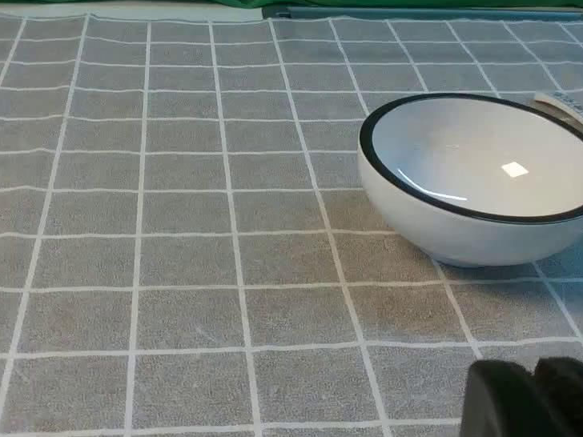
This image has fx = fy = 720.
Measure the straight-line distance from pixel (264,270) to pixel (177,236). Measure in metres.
Approximately 0.049 metres.
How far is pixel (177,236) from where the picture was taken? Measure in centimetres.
I'd estimate 35.4 centimetres.
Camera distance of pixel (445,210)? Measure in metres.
About 0.301 metres from the camera.
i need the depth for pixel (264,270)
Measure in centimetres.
About 34.0 centimetres.
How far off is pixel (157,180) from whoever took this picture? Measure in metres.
Estimated at 0.392 metres.
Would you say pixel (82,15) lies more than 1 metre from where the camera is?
no
